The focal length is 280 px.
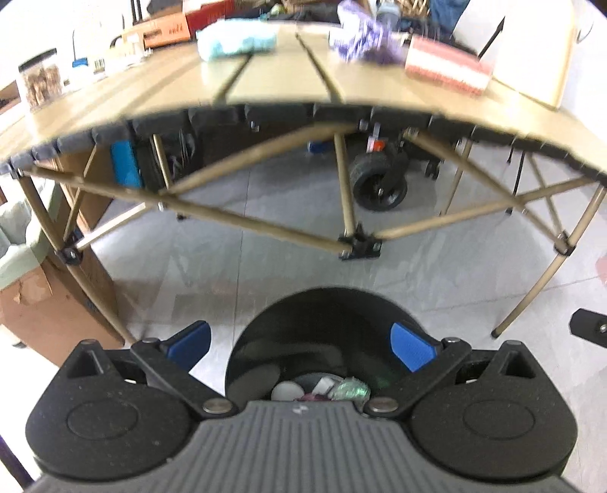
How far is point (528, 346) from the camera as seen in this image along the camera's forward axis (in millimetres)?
527

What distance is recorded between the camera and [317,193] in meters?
0.899

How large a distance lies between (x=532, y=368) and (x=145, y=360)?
128 mm

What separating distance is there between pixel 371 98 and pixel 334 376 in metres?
0.470

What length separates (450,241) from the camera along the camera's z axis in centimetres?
76.8

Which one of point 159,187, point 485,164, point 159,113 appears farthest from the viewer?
point 485,164

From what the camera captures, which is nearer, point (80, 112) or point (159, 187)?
point (80, 112)

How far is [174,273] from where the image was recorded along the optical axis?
668mm

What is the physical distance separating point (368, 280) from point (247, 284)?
29.0cm

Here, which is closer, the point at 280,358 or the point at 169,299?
the point at 280,358

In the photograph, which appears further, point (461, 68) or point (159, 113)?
point (461, 68)

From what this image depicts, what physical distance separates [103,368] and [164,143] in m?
0.748

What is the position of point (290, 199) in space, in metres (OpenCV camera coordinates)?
(-0.036, -0.169, 0.876)

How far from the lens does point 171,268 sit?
67.9cm

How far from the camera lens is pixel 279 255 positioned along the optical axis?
0.719 meters

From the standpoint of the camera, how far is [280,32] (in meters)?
0.498

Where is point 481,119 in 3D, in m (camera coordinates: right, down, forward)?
(0.106, -0.079, 0.129)

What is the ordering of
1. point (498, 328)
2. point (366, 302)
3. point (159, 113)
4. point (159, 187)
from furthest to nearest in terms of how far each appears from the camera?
point (159, 187)
point (498, 328)
point (366, 302)
point (159, 113)

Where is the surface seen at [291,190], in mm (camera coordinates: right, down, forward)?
(-34, -206, 909)

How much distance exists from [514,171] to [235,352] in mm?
1570

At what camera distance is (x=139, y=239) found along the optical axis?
746mm

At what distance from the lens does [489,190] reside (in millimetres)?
986

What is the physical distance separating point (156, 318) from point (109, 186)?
0.440 m
